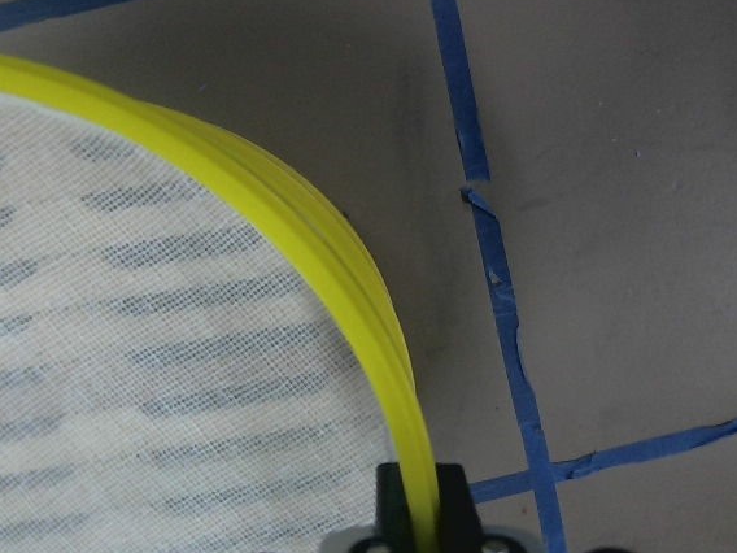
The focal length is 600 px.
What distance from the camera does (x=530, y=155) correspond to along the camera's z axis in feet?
0.809

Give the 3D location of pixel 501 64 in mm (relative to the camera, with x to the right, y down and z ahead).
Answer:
(53, -85, 241)

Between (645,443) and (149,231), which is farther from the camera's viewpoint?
(645,443)

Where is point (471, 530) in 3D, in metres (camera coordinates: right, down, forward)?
(0.021, 0.052, 0.122)

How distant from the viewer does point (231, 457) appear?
16.1 centimetres

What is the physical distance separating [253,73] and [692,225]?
191mm

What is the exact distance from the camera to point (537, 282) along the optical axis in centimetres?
25.4

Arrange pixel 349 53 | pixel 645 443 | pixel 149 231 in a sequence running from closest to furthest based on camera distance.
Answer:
pixel 149 231
pixel 349 53
pixel 645 443

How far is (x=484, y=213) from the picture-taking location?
0.818 ft

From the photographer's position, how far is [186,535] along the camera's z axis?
163 mm

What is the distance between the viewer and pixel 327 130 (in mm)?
242

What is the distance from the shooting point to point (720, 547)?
0.275 meters

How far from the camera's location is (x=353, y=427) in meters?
0.158

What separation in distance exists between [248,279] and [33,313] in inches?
2.19

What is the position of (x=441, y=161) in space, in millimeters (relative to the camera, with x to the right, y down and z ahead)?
(30, -47, 246)

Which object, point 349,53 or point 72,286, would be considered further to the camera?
point 349,53

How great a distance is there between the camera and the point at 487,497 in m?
0.267

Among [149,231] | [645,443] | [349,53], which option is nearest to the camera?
[149,231]

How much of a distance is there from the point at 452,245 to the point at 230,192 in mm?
146

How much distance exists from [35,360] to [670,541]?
27.3 cm

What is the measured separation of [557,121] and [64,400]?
203mm

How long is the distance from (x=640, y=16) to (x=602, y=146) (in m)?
0.052

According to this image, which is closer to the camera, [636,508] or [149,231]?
[149,231]
